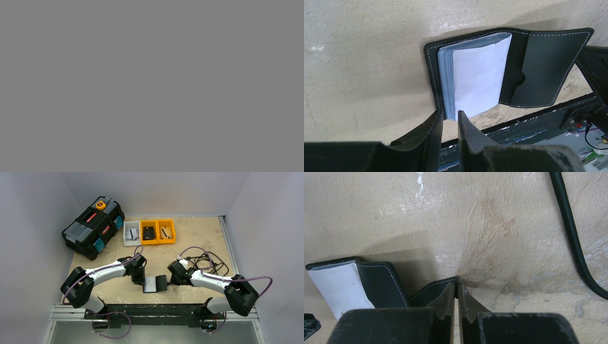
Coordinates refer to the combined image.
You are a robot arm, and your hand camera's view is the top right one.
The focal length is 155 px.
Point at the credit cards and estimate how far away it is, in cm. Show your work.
Pixel: (479, 77)
Edge pixels: (441, 82), (504, 72)
Apparent size = sqrt((504 - 441)^2 + (82 - 72)^2) = 64 px
True size: about 6.8 cm
Distance from the camera = focal length * true size / apparent size = 155 * 6.8 / 64 = 16.5 cm
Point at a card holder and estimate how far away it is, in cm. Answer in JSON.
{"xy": [551, 68], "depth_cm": 16.5}
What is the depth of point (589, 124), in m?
0.360
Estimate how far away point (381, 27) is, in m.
0.111
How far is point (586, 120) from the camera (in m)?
0.363
